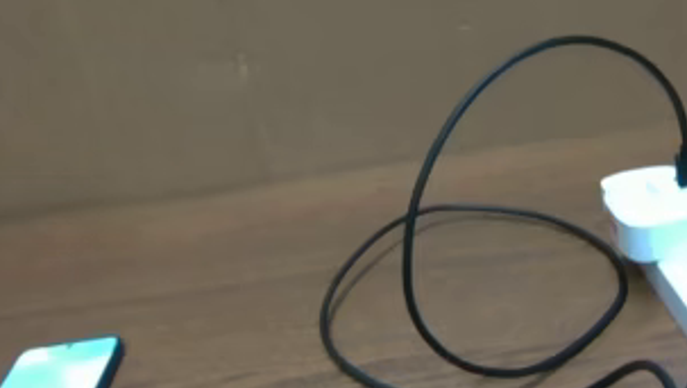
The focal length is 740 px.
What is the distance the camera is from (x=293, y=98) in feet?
2.119

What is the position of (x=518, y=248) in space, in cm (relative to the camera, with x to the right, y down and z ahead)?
(11.7, 3.5, 50.3)

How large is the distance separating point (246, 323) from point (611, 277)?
233mm

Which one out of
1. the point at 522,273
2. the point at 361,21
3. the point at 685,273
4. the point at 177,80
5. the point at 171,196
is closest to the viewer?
the point at 685,273

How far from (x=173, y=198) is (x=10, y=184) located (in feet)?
0.558

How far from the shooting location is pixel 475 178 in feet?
1.979

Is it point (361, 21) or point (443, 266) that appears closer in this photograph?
point (443, 266)

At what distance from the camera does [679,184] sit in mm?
412

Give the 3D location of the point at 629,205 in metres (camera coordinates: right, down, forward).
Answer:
(0.161, 0.006, 0.420)

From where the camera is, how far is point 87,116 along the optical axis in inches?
26.69

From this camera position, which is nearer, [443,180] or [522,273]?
[522,273]

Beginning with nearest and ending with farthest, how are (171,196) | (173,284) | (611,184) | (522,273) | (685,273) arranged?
(685,273) < (611,184) < (522,273) < (173,284) < (171,196)

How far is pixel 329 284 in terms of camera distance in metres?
0.490

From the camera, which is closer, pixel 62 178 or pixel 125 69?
pixel 125 69

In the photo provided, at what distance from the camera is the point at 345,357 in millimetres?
448

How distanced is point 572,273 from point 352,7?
0.278 metres

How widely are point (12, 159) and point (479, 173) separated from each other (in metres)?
0.446

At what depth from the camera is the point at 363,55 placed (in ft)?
2.032

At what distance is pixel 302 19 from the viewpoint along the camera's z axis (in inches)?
23.99

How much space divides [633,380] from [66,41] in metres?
0.523

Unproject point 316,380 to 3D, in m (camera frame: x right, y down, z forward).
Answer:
(-0.016, 0.105, 0.436)

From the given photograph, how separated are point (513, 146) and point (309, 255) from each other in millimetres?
208

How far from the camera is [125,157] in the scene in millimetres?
695
